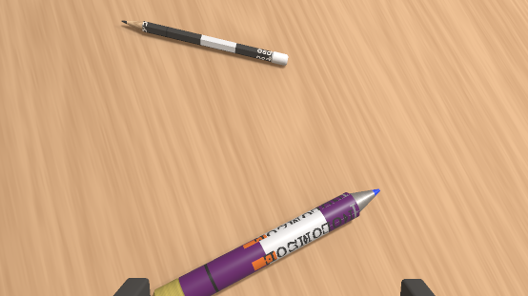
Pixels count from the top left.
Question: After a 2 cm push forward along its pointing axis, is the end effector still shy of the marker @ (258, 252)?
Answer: Yes.

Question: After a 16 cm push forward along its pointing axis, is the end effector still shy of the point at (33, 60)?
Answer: No.

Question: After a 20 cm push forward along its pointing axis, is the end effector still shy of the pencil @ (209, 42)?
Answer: No.

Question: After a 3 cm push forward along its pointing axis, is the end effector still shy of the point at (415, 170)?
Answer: Yes.

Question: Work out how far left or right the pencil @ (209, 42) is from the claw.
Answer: Left by 0.043 m.

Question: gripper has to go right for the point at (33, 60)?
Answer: No.

